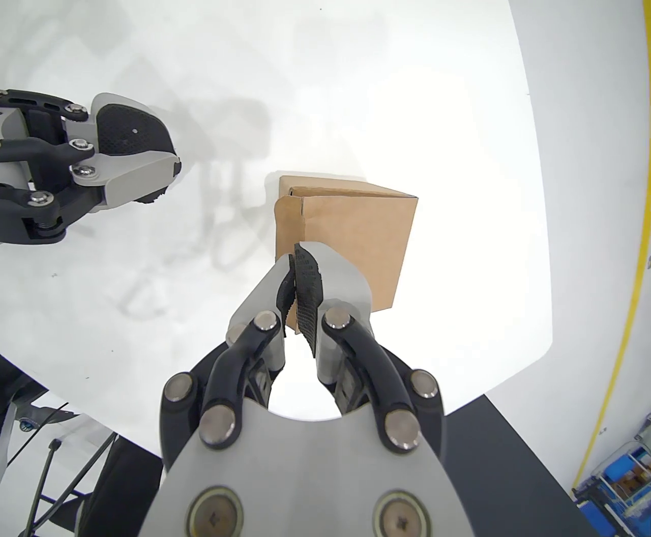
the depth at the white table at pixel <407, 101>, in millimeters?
From the viewpoint of this photo, the white table at pixel <407, 101> is 199 millimetres away.
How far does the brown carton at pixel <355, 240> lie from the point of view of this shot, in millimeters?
The brown carton at pixel <355, 240> has a depth from the camera of 129 millimetres.
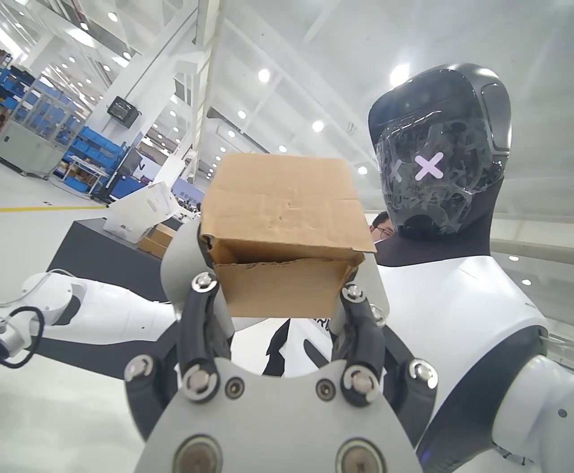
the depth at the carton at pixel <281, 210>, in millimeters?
From the viewpoint of this photo, the carton at pixel <281, 210> is 108 millimetres away.
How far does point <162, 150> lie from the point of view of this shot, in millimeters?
Point <162, 150> has a depth from the camera of 7075 millimetres.
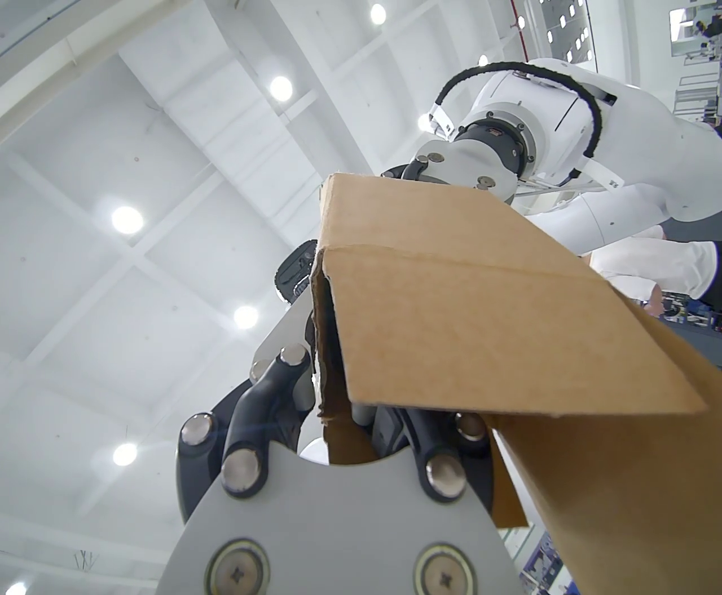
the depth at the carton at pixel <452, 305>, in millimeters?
From the viewpoint of this photo, the carton at pixel <452, 305> is 77 millimetres away.
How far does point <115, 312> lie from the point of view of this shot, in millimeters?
Point <115, 312> has a depth from the camera of 3423 millimetres.
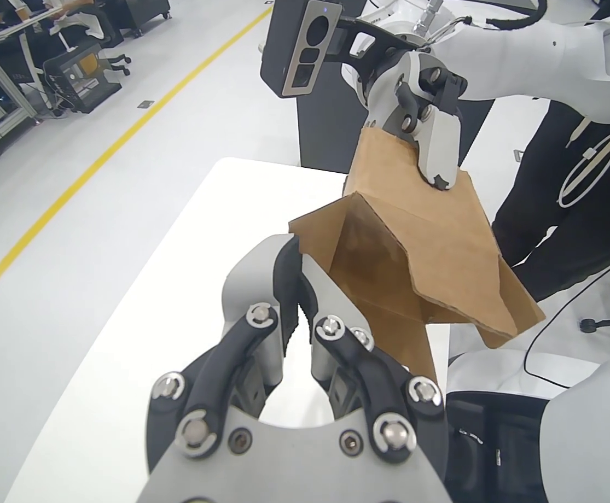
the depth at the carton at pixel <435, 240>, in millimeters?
From the viewpoint of this photo, the carton at pixel <435, 240> is 126 millimetres away.
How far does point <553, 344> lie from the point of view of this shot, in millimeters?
Point <553, 344> has a depth from the camera of 1069 millimetres.
